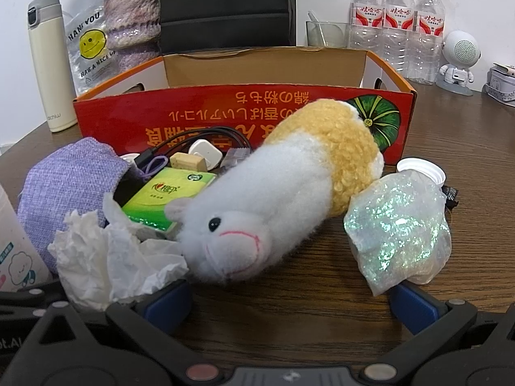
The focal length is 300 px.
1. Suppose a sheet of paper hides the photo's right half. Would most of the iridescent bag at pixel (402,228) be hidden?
yes
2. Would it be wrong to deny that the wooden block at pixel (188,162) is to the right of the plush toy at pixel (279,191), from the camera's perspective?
no
